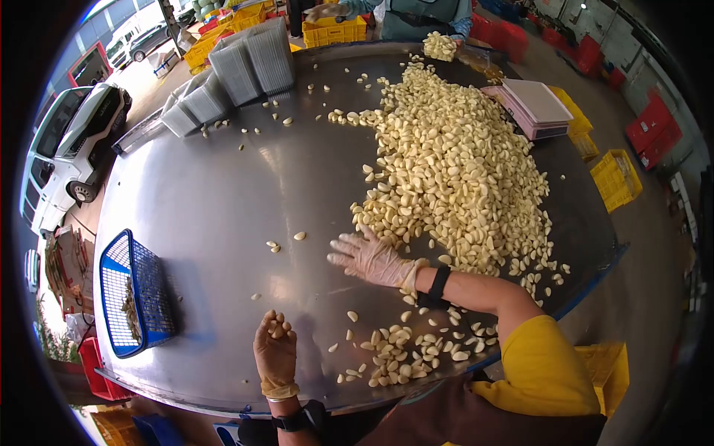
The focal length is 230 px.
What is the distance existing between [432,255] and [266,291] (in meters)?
0.974

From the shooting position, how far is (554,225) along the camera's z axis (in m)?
0.736

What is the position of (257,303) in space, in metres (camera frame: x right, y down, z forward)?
(-0.578, 0.406, 1.018)

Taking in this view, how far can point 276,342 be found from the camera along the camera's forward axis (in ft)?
1.163

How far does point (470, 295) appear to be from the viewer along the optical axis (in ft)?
1.184

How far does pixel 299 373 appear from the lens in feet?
1.665

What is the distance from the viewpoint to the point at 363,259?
0.471m

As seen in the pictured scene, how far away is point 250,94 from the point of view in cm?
66.4

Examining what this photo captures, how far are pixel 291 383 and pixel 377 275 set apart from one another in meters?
0.274

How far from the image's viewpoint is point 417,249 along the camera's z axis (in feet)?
1.768

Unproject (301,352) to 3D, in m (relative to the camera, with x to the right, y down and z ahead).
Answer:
(-0.182, 0.338, 0.515)

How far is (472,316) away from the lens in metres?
0.471

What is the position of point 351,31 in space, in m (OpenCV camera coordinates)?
(-0.167, -1.788, 1.553)

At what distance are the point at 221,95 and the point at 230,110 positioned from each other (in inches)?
3.14

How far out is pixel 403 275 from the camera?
1.437 ft
